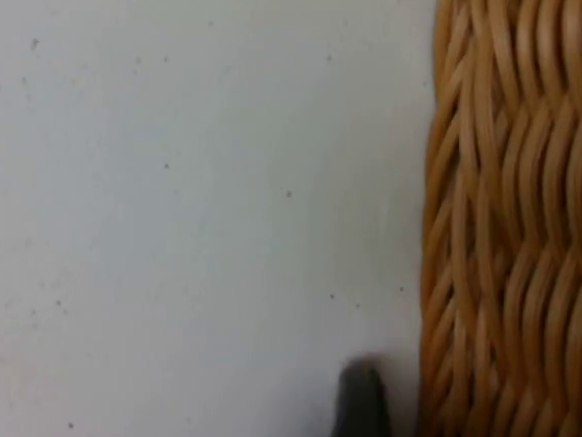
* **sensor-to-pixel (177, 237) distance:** 3.8 inches
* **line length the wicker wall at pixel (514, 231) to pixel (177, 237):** 2.3 inches
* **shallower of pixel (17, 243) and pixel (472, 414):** pixel (17, 243)
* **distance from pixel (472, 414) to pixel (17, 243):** 3.2 inches
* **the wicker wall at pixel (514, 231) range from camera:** 4.3 inches
